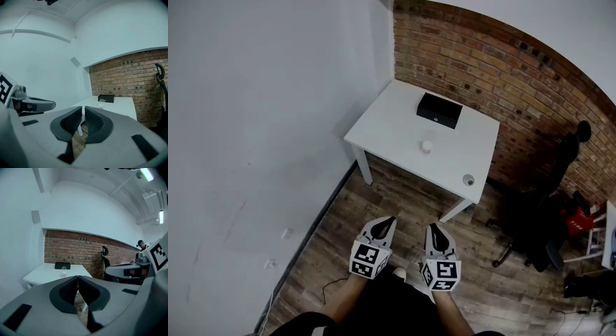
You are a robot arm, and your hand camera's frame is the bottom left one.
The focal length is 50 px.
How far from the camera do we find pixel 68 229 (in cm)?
77.9

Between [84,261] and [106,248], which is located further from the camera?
[84,261]

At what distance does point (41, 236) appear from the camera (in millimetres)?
654

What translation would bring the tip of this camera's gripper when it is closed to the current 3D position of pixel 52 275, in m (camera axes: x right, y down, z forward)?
(-0.358, 0.231, 0.370)

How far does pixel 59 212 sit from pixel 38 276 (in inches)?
40.91

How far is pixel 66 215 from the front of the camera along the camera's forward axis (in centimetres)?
73.0

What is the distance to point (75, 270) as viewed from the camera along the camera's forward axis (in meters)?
0.74

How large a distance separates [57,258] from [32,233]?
0.66 m

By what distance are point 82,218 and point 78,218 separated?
0.06m

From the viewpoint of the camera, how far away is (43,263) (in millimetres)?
745

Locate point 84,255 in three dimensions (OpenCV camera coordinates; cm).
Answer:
(1.9, 6.7, 107.4)

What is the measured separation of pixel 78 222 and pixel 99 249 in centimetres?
78.2

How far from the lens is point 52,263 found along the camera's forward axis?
0.86m

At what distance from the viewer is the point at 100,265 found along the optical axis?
123.4 centimetres

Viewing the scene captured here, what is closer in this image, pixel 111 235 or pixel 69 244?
pixel 69 244

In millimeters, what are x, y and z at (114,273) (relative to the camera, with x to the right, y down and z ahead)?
(88, 61, 128)

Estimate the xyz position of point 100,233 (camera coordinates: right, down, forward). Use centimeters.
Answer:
(35.3, -37.9, 100.0)

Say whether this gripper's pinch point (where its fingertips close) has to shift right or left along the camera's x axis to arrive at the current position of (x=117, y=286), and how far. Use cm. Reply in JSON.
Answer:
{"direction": "right", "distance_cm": 5.6}

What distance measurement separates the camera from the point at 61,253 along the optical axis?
2.991ft

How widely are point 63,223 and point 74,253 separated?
60.2cm

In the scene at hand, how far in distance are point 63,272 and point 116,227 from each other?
5.124 feet

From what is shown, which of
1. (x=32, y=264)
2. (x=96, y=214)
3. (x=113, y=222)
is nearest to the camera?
(x=32, y=264)

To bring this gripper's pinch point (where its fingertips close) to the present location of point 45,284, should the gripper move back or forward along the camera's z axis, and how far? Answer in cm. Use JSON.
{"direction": "back", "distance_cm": 5.7}

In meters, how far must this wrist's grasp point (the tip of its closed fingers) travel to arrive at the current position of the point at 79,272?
0.63

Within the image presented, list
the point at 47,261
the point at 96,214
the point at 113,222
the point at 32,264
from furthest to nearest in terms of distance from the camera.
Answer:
the point at 113,222 → the point at 96,214 → the point at 47,261 → the point at 32,264

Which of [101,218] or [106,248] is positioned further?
[101,218]

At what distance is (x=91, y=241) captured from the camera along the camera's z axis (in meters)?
1.10
